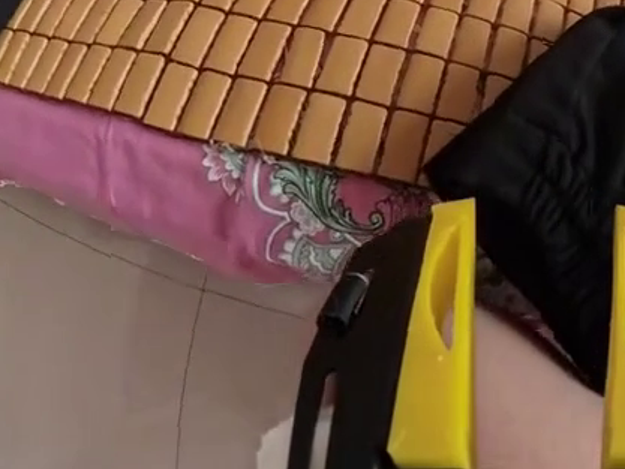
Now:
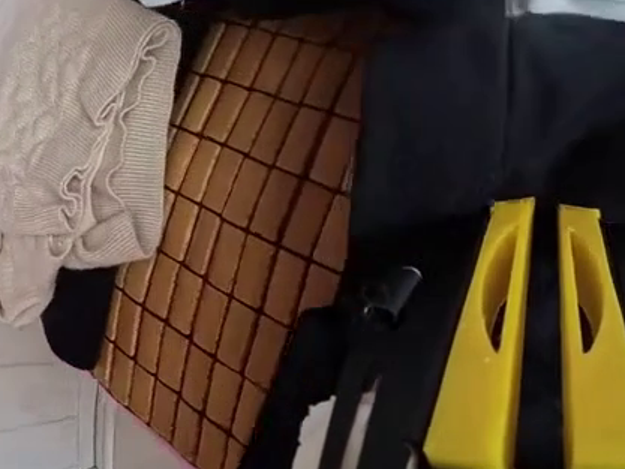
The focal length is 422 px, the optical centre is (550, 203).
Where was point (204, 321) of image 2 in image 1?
out of view
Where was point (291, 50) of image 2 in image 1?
out of view
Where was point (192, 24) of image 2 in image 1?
out of view
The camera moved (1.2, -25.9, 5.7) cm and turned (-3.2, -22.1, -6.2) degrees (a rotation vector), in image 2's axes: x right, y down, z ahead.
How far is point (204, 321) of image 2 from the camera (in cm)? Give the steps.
In image 1: out of view, so can't triangulate
Estimated depth ≈ 19.0 cm
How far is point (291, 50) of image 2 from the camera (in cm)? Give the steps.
In image 1: out of view, so can't triangulate
Estimated depth ≈ 22.1 cm
